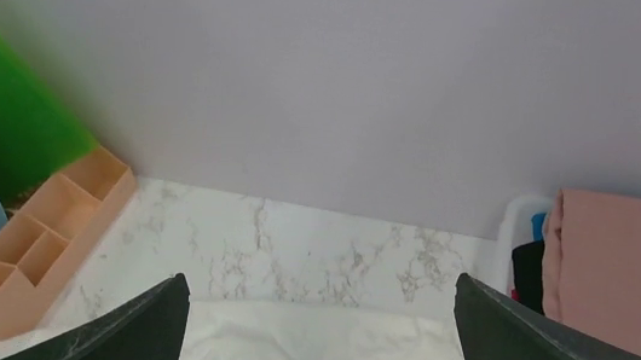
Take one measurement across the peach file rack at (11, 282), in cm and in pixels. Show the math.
Real size ≈ 10.8 cm
Edge pixels: (5, 226), (67, 283)
Size in pixels = √((67 - 5)² + (283 - 226)²) = 84 px
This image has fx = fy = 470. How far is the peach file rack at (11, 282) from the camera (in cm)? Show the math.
Distance = focal length × real size / size in pixels = 470 × 10.8 / 84 = 60.4 cm
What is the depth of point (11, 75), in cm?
59.2
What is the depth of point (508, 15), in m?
0.464
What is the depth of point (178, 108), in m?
0.673
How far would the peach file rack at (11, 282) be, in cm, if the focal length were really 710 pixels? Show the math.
Distance = focal length × real size / size in pixels = 710 × 10.8 / 84 = 91.3 cm
